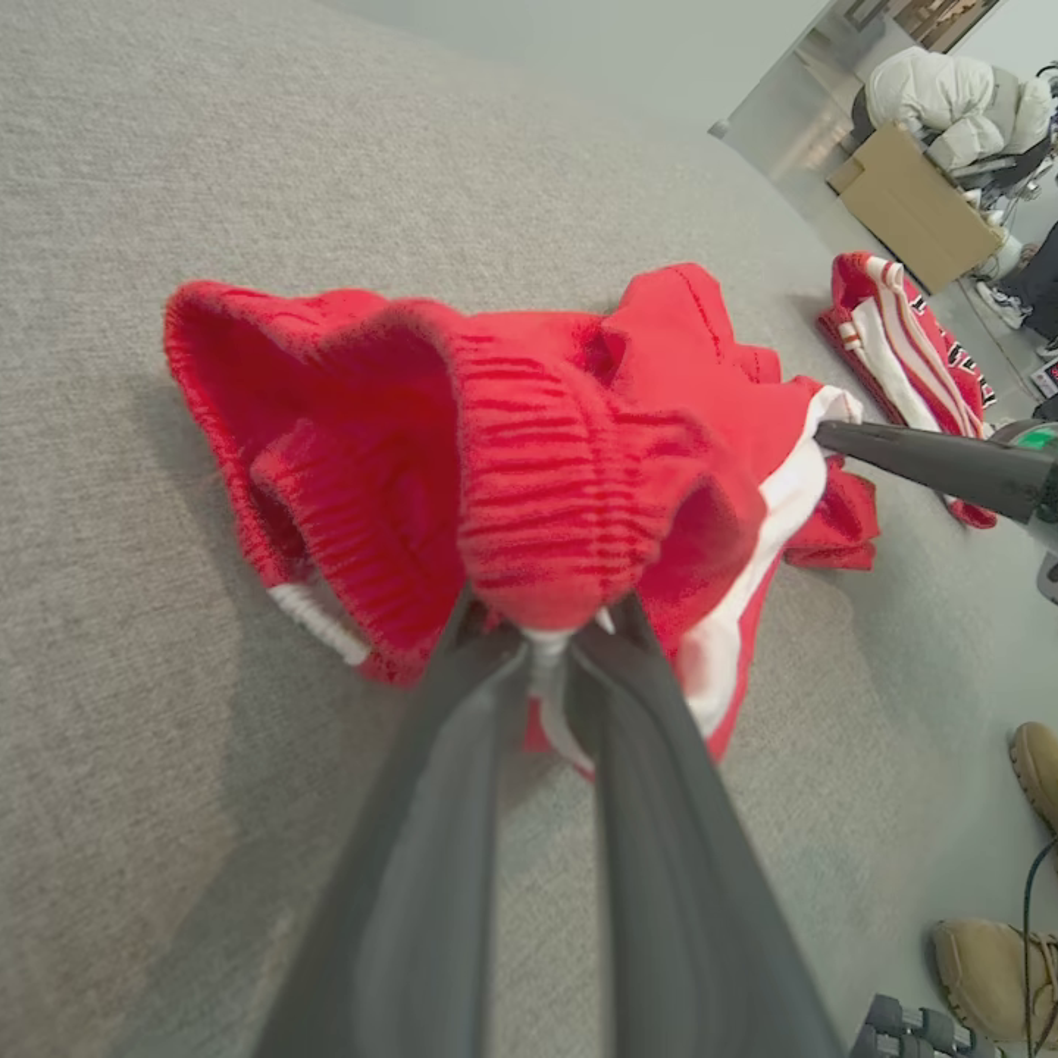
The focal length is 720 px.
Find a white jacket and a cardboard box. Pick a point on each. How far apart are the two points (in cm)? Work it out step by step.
White jacket: pixel (932, 93), depth: about 257.2 cm
Cardboard box: pixel (907, 203), depth: about 253.8 cm
Gap in the image plane: about 44.7 cm
Depth gap = 257.2 - 253.8 = 3.4 cm
Straight-line distance = sqrt(gap in the image plane^2 + depth gap^2) = sqrt(44.7^2 + 3.4^2) = 44.8 cm
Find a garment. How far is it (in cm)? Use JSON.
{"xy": [560, 457], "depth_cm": 8.8}
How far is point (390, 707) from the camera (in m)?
0.158
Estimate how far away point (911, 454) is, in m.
0.268
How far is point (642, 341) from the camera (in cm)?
24.3
